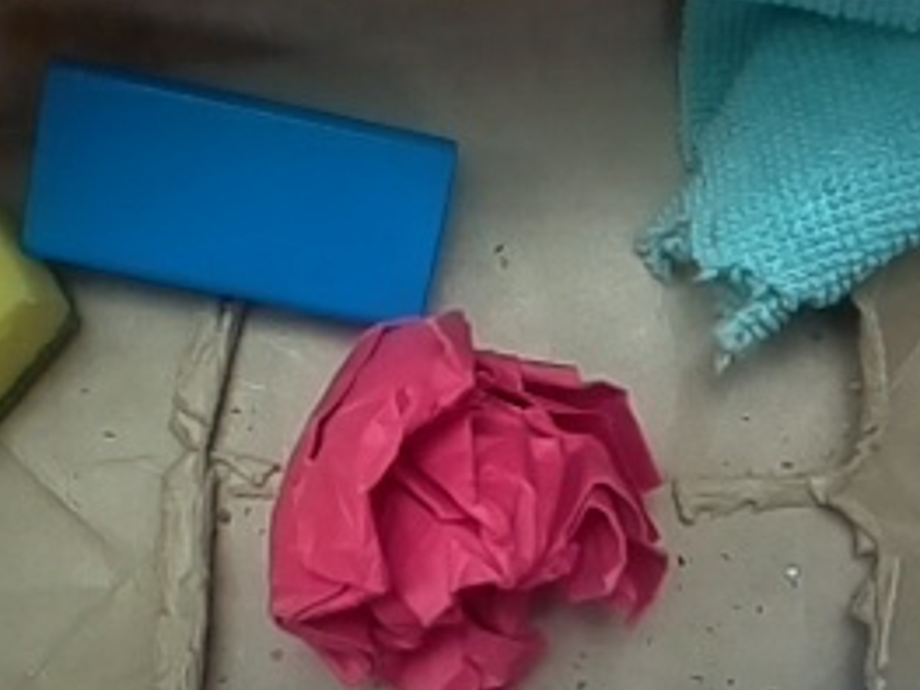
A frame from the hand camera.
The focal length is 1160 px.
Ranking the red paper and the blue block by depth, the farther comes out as the blue block.
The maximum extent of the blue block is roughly 59 mm.
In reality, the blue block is 28 mm wide.
